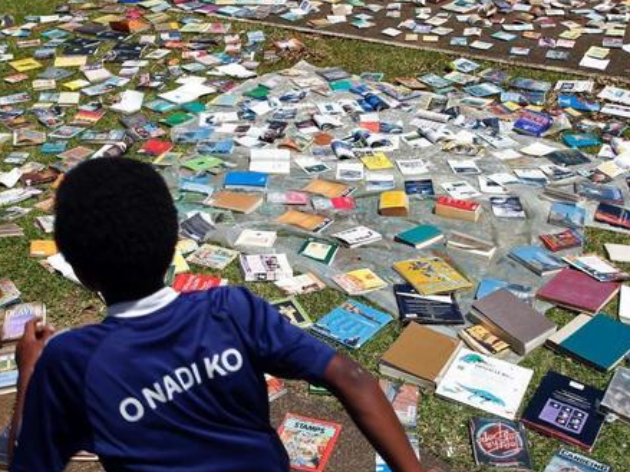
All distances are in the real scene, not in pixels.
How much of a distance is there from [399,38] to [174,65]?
258 cm

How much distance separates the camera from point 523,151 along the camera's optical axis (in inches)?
239

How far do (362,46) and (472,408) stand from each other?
5.42 metres

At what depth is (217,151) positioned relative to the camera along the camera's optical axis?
612 cm

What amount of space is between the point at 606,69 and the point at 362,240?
13.6ft

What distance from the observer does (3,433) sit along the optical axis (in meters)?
3.68

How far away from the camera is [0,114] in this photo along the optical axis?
6959mm

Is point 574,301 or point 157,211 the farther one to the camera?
point 574,301

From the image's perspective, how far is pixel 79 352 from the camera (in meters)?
1.71

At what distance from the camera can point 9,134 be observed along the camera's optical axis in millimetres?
6619

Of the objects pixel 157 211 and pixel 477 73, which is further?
pixel 477 73

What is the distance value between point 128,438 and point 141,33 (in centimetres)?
755

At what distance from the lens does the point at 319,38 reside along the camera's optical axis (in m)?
8.42

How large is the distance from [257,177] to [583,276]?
2.56m

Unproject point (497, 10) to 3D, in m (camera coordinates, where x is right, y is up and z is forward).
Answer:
(2.29, 2.83, 9.05)

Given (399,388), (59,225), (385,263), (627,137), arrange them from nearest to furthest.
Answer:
(59,225) < (399,388) < (385,263) < (627,137)

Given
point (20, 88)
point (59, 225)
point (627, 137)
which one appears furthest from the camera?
point (20, 88)

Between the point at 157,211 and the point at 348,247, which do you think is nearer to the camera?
the point at 157,211

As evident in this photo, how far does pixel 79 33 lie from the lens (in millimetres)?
8604

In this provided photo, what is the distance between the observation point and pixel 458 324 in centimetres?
426

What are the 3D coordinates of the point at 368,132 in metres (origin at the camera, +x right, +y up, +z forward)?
(0.47, 0.91, 6.38)

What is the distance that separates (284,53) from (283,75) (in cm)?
59

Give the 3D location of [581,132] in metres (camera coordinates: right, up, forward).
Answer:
(2.39, 0.93, 6.37)
